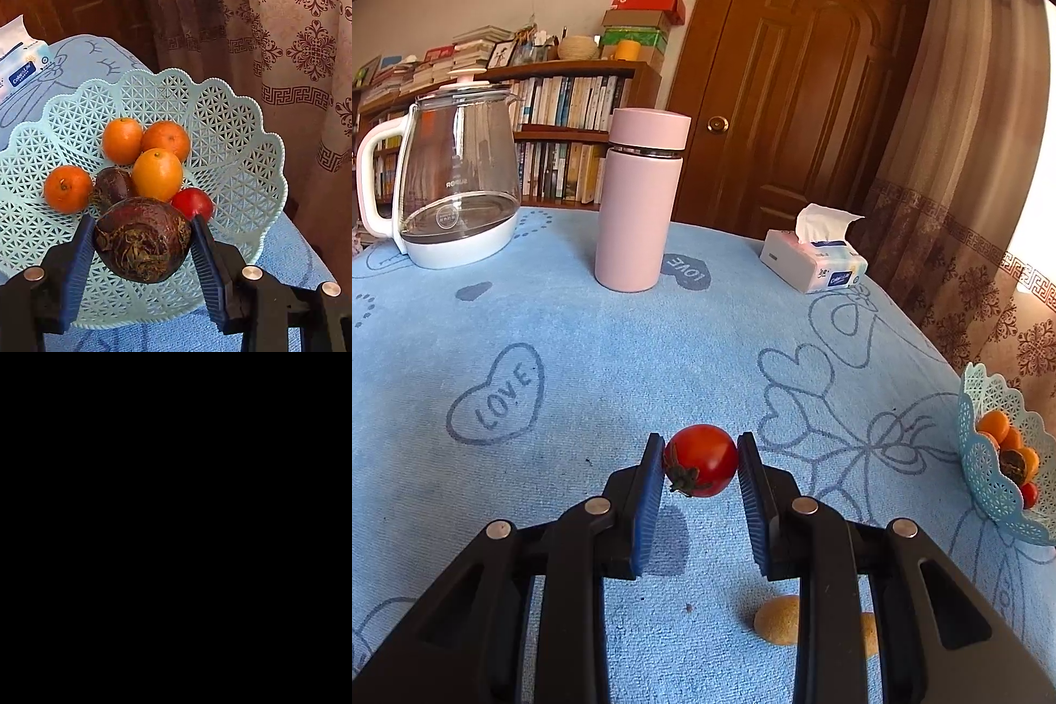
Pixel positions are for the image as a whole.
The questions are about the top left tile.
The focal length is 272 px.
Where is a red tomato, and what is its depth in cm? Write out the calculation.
Location: (192, 203)
Endpoints: (179, 191), (211, 218)
Span in the image = √((211 - 179)² + (218 - 191)²) = 42 px
Physical span ≈ 2.8 cm
Depth = focal length × physical span / span in the image = 272 × 2.8 / 42 = 18.1 cm
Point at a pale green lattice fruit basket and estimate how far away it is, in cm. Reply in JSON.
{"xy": [236, 129], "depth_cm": 20.0}
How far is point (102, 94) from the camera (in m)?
0.251
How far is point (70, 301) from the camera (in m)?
0.074
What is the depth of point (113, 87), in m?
0.251
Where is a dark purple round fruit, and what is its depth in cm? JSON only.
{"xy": [142, 245], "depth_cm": 10.1}
